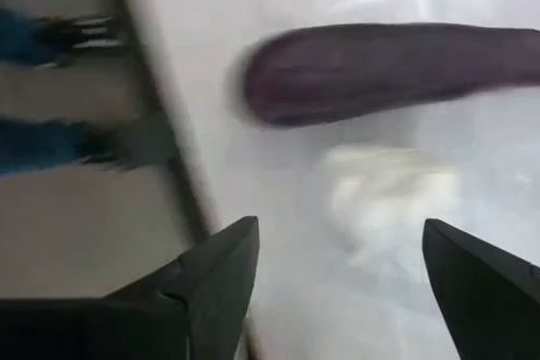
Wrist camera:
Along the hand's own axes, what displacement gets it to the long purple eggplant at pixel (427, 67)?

Right: 0.037 meters; up: 0.046 meters; forward: 0.050 meters

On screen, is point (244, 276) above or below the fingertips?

Below

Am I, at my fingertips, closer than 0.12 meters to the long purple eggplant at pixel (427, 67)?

Yes

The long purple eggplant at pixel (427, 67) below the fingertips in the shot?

No

